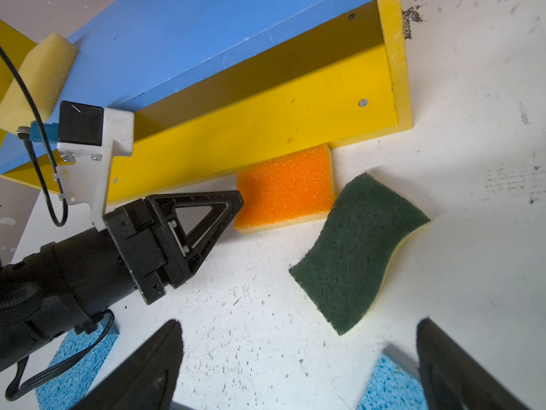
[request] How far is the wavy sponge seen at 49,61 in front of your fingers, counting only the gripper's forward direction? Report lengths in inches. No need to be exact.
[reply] 10 in
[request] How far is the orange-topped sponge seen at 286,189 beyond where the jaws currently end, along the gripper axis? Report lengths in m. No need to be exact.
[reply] 0.17 m
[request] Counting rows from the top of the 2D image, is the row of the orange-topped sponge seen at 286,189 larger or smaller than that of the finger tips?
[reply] smaller
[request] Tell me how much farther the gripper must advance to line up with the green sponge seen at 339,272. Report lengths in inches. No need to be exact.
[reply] 4 in
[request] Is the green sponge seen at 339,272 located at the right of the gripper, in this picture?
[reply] yes
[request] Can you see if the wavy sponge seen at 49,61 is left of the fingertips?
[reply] yes
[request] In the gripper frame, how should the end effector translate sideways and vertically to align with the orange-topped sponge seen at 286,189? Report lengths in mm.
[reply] left: 14 mm and down: 32 mm
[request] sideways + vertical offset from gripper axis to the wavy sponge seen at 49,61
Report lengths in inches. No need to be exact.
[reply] left: 12 in and up: 3 in
